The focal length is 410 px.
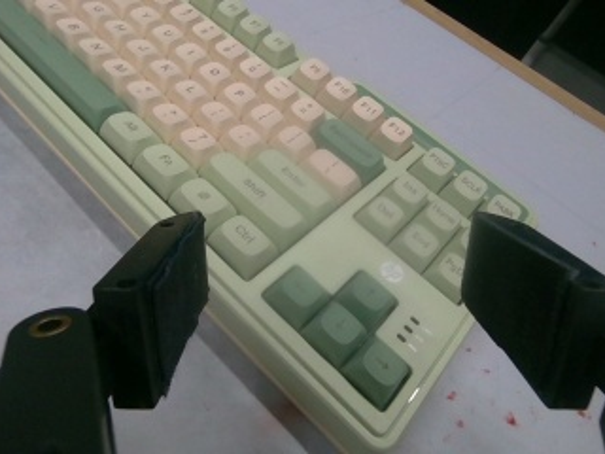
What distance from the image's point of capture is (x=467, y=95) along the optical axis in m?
0.34

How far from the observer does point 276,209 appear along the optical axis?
0.17 m

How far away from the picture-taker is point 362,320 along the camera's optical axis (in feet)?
0.49

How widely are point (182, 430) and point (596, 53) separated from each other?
5.500ft

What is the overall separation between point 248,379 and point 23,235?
0.10 metres

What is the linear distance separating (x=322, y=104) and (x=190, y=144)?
0.08 meters

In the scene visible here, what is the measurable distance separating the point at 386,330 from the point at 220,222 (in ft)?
0.25

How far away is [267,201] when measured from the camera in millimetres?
167

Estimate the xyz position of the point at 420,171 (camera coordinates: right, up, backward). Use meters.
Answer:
(0.058, 0.028, -0.203)

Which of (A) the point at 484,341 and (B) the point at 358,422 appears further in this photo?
(A) the point at 484,341

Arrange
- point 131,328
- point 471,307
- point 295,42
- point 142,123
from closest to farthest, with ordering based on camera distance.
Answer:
point 131,328, point 471,307, point 142,123, point 295,42

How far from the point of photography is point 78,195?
0.588ft

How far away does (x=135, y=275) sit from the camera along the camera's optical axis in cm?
7.0

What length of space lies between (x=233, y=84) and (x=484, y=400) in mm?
187

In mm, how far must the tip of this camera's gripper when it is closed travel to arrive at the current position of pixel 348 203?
76

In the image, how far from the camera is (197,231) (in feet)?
0.31

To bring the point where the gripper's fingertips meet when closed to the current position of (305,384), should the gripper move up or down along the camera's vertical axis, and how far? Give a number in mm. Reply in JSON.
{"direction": "down", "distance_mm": 46}

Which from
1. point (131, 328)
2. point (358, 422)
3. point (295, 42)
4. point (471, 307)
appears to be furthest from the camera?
point (295, 42)

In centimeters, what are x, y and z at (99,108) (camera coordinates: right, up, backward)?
(-8.7, 5.1, -17.5)

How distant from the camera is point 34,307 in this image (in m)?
0.15

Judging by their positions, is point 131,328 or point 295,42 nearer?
point 131,328

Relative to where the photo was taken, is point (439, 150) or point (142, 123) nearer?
point (142, 123)

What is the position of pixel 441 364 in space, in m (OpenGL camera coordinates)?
(0.052, -0.051, -0.152)

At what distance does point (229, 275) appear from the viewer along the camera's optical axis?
0.15m

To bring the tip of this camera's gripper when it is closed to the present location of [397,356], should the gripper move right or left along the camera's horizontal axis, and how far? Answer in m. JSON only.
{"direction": "right", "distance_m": 0.024}

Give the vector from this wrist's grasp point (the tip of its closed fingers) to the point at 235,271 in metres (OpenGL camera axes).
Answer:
(-0.034, -0.010, -0.042)
